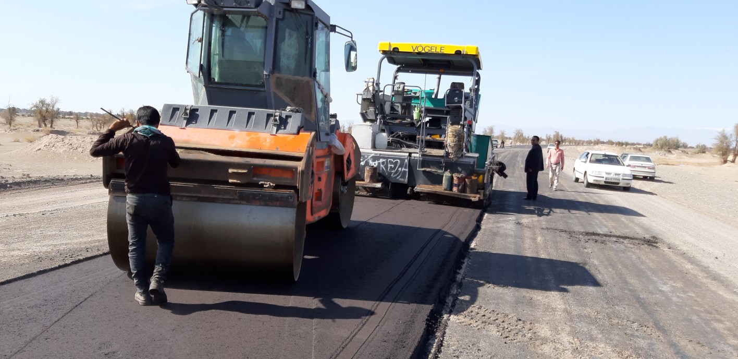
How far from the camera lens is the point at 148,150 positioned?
13.8 feet

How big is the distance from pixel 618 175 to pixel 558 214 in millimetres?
8134

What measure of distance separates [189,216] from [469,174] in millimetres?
7511

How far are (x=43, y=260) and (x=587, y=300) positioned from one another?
5.48m

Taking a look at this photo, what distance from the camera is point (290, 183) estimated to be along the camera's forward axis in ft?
14.8

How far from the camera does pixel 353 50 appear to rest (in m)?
6.26

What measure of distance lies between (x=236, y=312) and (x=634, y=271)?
505cm

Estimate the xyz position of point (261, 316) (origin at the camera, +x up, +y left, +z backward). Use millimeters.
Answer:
(-1063, 832, -4168)

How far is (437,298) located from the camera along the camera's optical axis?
5004 mm

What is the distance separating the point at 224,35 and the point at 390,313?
3455 millimetres

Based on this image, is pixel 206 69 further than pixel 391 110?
No

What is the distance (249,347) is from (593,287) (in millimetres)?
3958

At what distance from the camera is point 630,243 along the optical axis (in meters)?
8.54

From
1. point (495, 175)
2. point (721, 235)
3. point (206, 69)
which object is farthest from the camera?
point (495, 175)

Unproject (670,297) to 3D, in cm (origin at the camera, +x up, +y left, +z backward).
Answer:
(-124, -317, -564)

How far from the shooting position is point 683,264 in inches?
287

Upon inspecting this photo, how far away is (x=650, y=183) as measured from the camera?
22.1 m

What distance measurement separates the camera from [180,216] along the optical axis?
4.57m

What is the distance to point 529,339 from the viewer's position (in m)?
4.24

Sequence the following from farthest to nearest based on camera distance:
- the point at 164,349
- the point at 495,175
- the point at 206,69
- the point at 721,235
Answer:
the point at 495,175 → the point at 721,235 → the point at 206,69 → the point at 164,349

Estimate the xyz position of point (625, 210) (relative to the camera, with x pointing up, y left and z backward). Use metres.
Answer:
(-0.74, -6.20, -12.95)

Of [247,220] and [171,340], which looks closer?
[171,340]

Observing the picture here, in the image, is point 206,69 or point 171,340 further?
point 206,69
